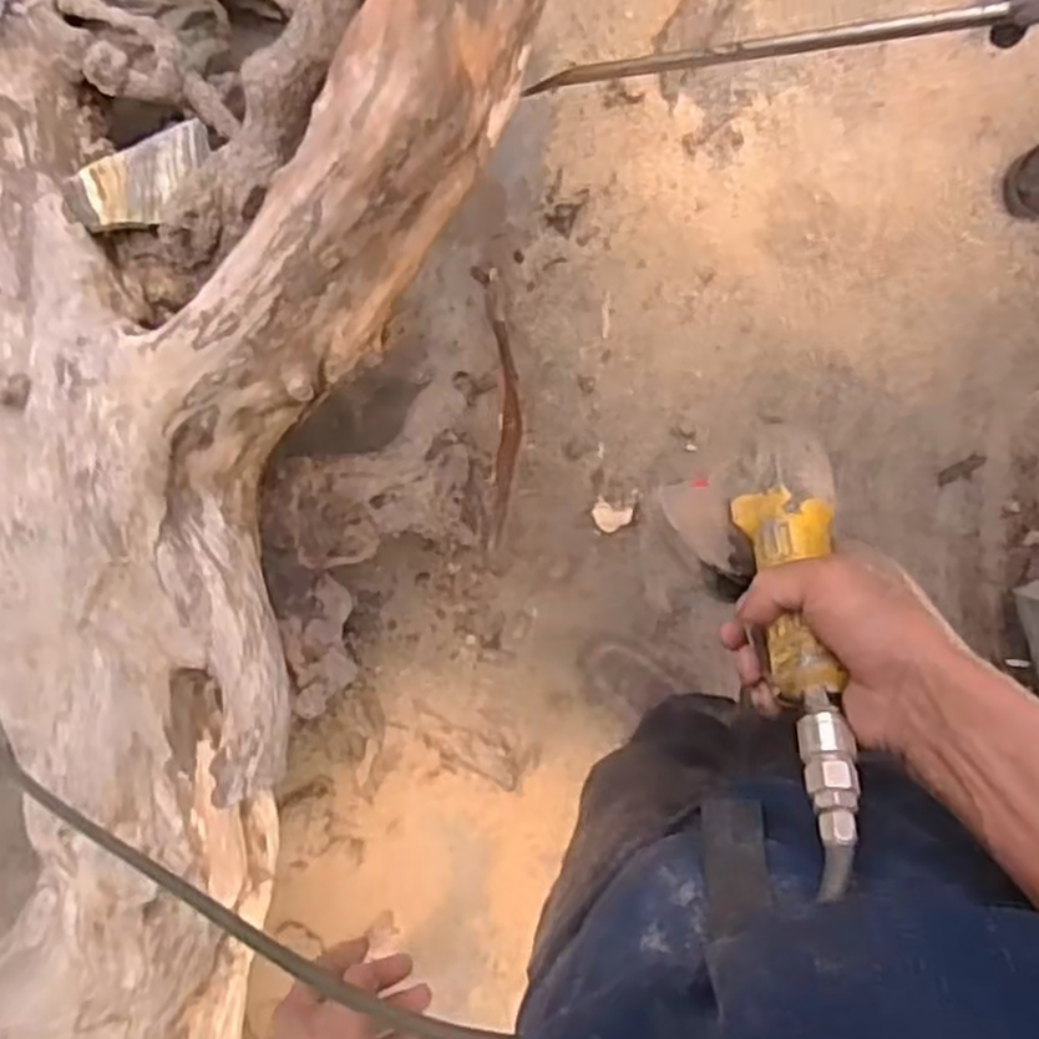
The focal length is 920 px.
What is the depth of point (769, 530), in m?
0.474
